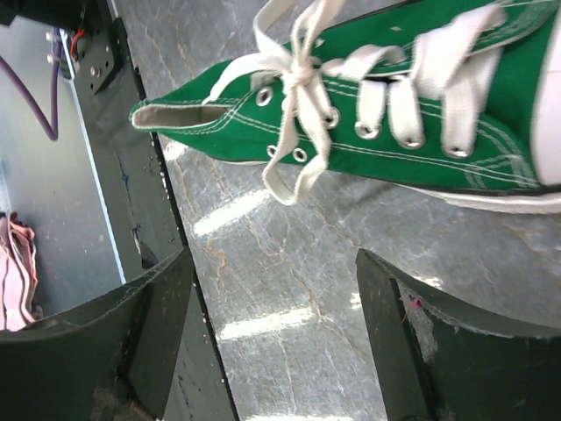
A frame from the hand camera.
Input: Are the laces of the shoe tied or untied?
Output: The laces are tied.
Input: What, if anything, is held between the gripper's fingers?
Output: Nothing is held between the gripper's fingers.
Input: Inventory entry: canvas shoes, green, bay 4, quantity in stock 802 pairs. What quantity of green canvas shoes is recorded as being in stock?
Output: 802 pairs
Input: What distance along the pointing axis separates the jaws from the knot at [299, 74] (inches)?
Output: 2.0 inches
Input: Should the jaws be shifted right to match up with the knot at [299, 74]? True or false?
Output: True
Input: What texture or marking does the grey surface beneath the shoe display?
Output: The grey surface has a mottled, speckled appearance.
